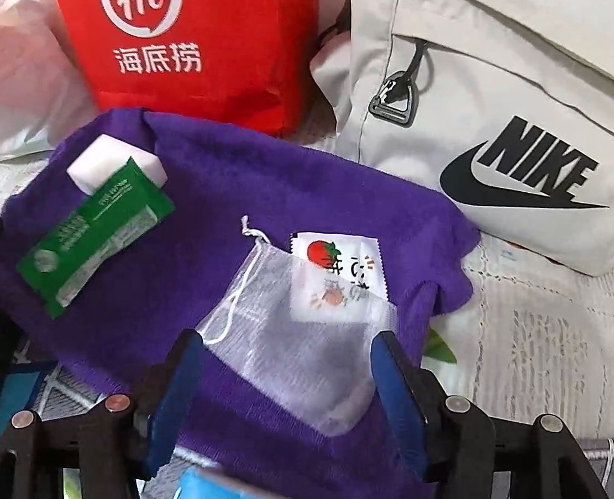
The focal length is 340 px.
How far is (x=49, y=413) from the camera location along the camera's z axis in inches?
6.16

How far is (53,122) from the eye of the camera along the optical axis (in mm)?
284

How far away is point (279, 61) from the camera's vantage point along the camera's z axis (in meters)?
0.23

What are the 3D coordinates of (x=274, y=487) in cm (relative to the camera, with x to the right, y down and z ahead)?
(-1.2, 10.3, 12.1)

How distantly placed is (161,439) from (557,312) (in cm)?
27.8

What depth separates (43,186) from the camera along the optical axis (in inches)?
9.27

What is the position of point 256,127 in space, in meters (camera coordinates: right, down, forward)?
(-0.043, -0.106, 0.280)

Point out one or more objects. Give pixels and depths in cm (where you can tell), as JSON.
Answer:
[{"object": "grey Nike bag", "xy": [513, 122], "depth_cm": 18.6}, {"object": "white sponge block", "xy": [98, 164], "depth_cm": 23.6}, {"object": "purple towel", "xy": [281, 183], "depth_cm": 26.2}, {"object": "white mesh drawstring pouch", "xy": [297, 343]}, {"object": "small strawberry sachet", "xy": [336, 280], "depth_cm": 21.6}, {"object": "green packet", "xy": [95, 236], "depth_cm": 21.0}]

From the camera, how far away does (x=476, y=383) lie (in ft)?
0.61

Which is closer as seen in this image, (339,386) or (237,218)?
(339,386)

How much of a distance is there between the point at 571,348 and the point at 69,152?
1.520ft

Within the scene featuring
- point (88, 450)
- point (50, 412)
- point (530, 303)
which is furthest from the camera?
point (530, 303)

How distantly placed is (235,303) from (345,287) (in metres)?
0.07

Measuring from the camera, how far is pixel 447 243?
20.5cm

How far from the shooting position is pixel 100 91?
0.930ft

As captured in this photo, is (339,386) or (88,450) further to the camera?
(339,386)

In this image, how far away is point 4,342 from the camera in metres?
0.17

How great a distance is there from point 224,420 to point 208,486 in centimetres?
5.9
